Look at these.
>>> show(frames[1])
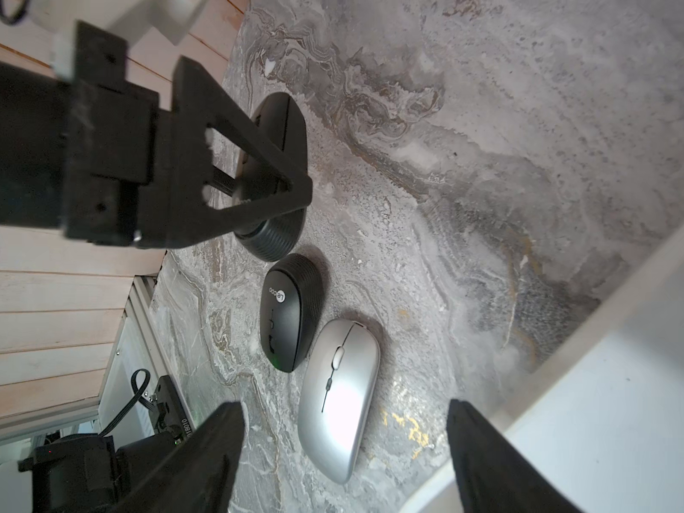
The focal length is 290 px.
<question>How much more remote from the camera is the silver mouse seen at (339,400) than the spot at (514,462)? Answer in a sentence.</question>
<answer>How much farther the silver mouse seen at (339,400) is than the spot at (514,462) from the camera: 0.134 metres.</answer>
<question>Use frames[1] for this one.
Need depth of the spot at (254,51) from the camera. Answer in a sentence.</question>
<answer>In camera coordinates, the spot at (254,51) has a depth of 0.344 metres.</answer>
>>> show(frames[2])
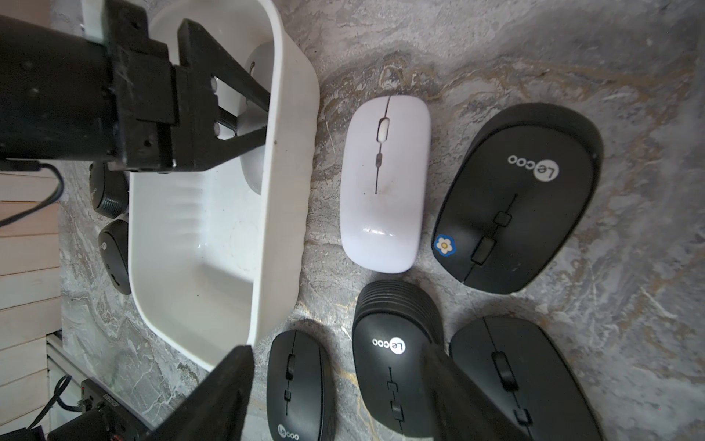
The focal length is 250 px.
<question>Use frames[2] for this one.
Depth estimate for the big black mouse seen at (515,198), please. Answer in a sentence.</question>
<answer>The camera is separated from the big black mouse seen at (515,198) by 0.122 metres.</answer>
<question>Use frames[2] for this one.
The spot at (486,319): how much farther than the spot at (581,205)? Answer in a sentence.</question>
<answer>The spot at (486,319) is more remote from the camera than the spot at (581,205) by 0.031 metres.</answer>
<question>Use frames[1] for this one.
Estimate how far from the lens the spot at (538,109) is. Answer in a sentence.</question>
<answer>The spot at (538,109) is at a depth of 0.159 metres.</answer>
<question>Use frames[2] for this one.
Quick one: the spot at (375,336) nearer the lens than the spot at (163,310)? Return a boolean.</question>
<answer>true</answer>
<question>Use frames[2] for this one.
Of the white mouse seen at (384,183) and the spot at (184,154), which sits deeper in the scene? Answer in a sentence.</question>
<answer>Of the pair the white mouse seen at (384,183) and the spot at (184,154), the one farther out is the white mouse seen at (384,183).</answer>
